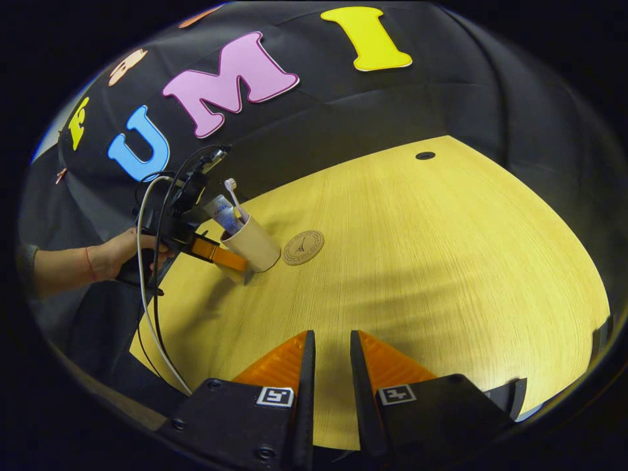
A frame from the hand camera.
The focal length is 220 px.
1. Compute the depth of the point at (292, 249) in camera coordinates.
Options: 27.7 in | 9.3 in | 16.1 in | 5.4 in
16.1 in
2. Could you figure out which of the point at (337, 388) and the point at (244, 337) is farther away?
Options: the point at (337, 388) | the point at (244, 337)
the point at (244, 337)
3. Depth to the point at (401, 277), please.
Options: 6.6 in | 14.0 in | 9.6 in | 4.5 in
9.6 in
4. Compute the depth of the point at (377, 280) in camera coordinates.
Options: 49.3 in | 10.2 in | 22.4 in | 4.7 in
10.2 in
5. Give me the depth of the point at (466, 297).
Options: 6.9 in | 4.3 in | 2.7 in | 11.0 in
6.9 in
